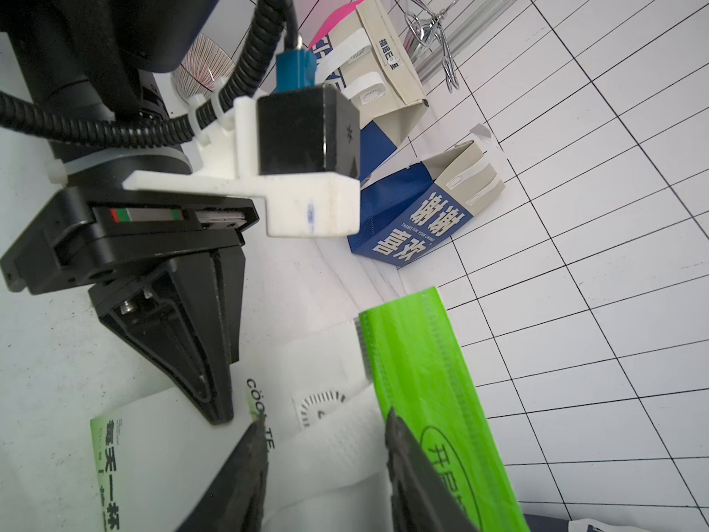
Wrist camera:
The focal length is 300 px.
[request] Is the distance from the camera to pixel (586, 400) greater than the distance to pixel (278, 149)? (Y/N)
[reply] Y
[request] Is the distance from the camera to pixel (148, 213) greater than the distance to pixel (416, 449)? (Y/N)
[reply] Y
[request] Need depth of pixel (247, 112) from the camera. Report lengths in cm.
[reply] 10.4 centimetres
